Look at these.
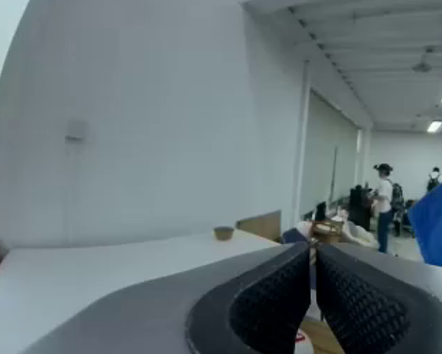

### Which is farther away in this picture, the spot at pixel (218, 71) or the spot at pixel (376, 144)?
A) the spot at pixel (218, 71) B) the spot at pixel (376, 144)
B)

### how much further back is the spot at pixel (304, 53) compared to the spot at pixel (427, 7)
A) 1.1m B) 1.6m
A)

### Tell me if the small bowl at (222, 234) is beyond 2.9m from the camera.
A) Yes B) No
B)

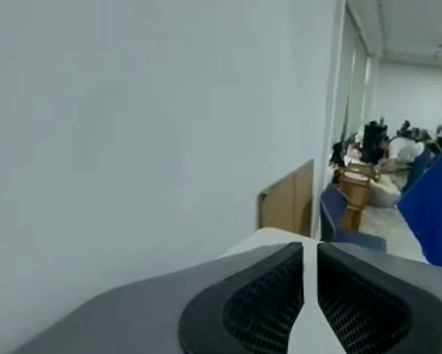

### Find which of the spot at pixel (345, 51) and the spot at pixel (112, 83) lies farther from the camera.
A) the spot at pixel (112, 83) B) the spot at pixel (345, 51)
B)

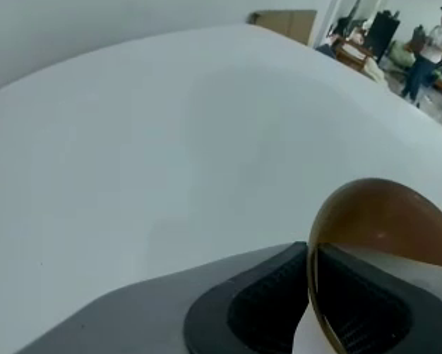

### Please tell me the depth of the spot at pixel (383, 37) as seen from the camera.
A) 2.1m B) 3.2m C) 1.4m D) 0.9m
A)

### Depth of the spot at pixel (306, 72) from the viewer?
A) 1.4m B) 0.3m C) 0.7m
B)

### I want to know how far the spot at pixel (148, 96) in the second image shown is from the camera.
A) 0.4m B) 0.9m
A)

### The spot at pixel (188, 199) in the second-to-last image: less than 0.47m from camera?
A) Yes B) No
B)

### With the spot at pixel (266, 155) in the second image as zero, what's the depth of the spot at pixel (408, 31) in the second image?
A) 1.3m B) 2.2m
A)

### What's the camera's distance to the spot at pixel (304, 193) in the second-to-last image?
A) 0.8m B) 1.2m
B)

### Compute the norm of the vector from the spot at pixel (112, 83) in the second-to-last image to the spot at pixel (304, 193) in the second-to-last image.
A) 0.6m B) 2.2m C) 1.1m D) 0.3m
C)

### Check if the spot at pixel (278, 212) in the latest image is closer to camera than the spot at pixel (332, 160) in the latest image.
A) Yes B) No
A)

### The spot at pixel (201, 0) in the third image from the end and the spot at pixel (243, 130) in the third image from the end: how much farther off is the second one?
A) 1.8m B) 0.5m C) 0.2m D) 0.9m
B)

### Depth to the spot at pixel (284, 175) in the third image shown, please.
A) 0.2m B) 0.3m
A)

